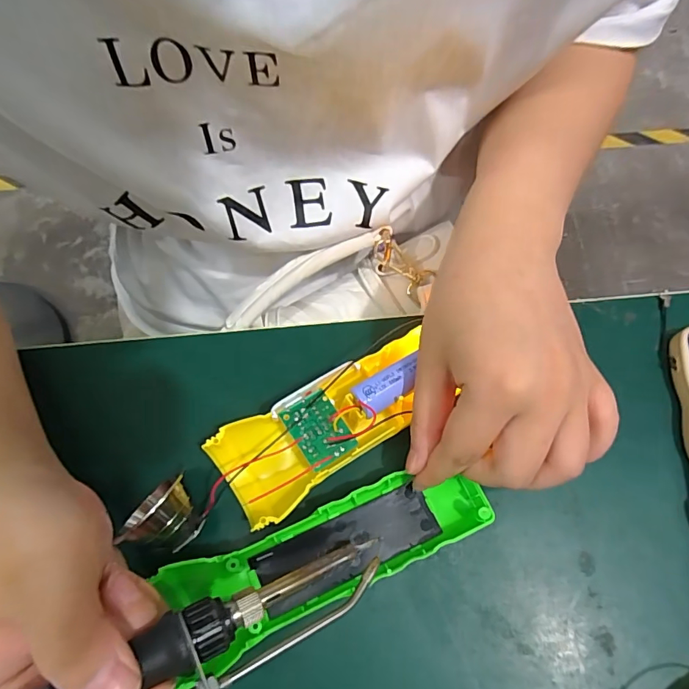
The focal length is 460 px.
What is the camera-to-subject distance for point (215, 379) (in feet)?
0.846

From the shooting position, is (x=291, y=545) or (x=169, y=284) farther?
(x=169, y=284)

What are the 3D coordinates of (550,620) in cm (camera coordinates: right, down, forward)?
(10.3, 13.9, 20.4)

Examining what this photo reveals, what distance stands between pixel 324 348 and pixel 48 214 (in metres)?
1.229

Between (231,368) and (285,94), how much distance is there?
0.133 meters

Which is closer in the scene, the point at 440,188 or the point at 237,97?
the point at 237,97

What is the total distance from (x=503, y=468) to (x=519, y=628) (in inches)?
3.63

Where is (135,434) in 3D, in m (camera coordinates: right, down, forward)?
(-0.113, 0.052, 0.250)

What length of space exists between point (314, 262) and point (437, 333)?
0.370ft

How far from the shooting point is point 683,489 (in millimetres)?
229

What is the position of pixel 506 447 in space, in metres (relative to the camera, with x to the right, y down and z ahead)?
(0.068, 0.044, 0.182)

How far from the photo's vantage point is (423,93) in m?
0.250

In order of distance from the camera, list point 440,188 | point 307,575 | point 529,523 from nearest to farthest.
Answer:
point 307,575
point 529,523
point 440,188

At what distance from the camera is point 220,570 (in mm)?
209

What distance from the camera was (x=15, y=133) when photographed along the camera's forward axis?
0.220 metres

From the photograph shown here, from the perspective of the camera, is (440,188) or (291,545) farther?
(440,188)

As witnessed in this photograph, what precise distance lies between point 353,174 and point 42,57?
144 millimetres

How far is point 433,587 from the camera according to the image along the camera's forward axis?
21.0 centimetres

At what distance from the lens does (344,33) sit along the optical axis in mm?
190

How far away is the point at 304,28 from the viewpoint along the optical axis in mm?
187

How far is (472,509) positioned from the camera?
0.732 feet

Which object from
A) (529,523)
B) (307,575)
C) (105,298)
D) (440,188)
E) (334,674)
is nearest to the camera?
(307,575)
